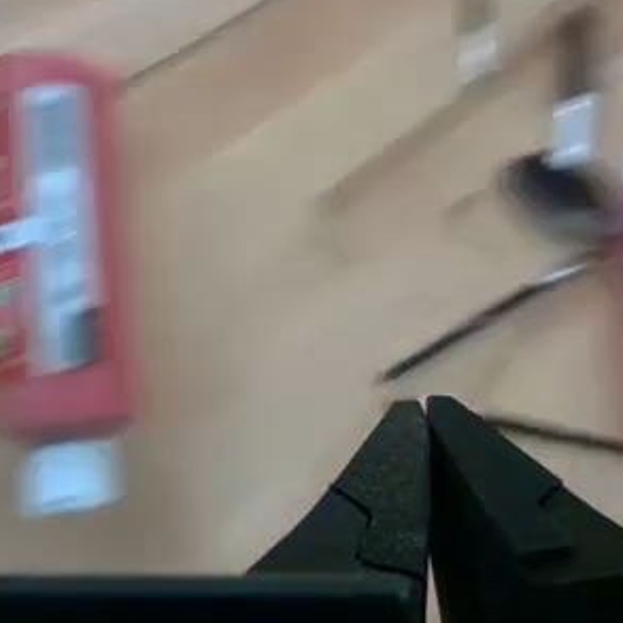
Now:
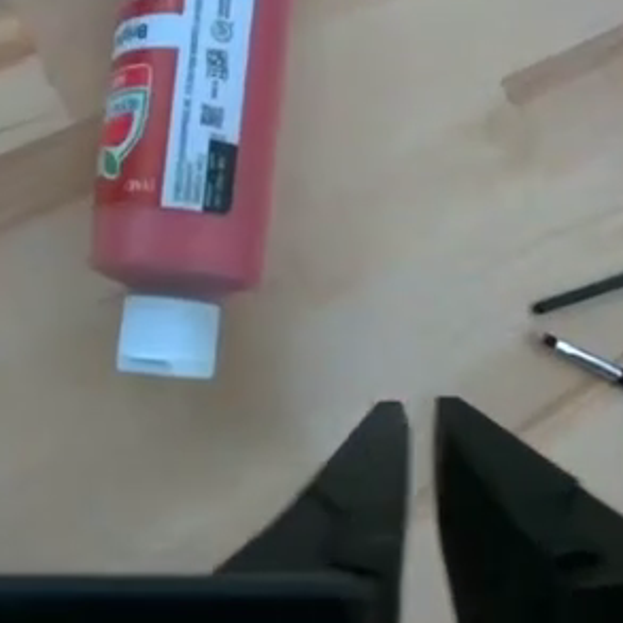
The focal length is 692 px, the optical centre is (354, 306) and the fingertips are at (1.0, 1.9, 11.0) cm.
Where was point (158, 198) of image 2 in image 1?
[38, 367]
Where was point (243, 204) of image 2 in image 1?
[111, 353]
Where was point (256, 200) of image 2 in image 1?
[121, 347]
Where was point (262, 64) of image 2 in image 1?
[108, 238]
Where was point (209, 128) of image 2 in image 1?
[70, 302]
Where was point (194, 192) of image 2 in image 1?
[69, 355]
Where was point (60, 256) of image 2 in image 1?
out of view
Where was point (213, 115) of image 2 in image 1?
[71, 291]
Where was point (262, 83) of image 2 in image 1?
[111, 254]
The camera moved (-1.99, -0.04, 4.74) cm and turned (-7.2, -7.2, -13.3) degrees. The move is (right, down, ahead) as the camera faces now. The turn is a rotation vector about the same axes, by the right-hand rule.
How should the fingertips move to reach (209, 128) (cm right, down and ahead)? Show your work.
Same point in image 1: (70, 302)
Lens distortion: small
Corrected for the turn = (70, 302) rotated by (7.2, 7.2, 13.3) degrees = (181, 163)
Parallax in y = 163 - 128 = 35 px
Pixels from centre = 163 - 306 = -143 px
Depth = (focal length * move down - pixels from centre * move ahead) / parallax = (692 * (-0.04) - (-143) * 4.74) / 35 = (-27.68 - (-677.82)) / 35 = 650.14 / 35 = 18.6 cm
Right of the camera = (x - centre x) * depth / focal length = (209 - 354) * 18.6 / 692 = -3.9 cm
Down from the camera = (y - centre y) * depth / focal length = (128 - 306) * 18.6 / 692 = -4.8 cm
From the fingertips = (right, down, depth) - fingertips = (-3.9, -4.8, 18.6) - (1.0, 1.9, 11.0) = (-4.9, -6.7, 7.6) cm
Between the fingers? no
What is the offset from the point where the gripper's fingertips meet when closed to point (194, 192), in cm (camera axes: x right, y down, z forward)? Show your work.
Same point in image 1: (69, 355)
Lens distortion: small, but there's too little parallax to triangulate reliably
Estimated depth ~ 18.5 cm
Right of the camera = (x - centre x) * depth / focal length = (194 - 354) * 18.5 / 692 = -4.3 cm
Down from the camera = (y - centre y) * depth / focal length = (192 - 306) * 18.5 / 692 = -3.0 cm
From the fingertips = (right, down, depth) - fingertips = (-4.3, -3.0, 18.5) - (1.0, 1.9, 11.0) = (-5.3, -4.9, 7.5) cm
Between the fingers? no
